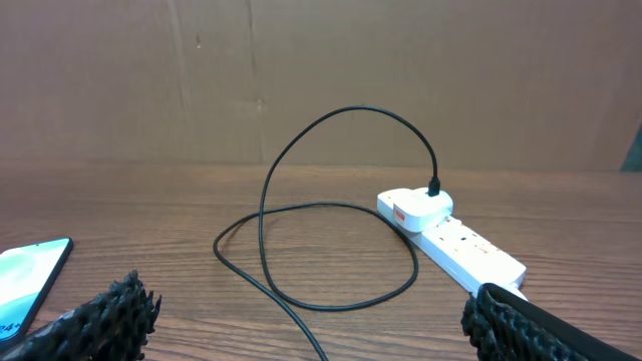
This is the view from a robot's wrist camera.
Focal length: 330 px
Q1. In the left-right direction, how far is the phone from the fingers? In cm, please.
A1. 33.7 centimeters to the left

Q2. What depth would a depth sensor at the camera report for the phone? In cm, please.
A2. 37.9 centimeters

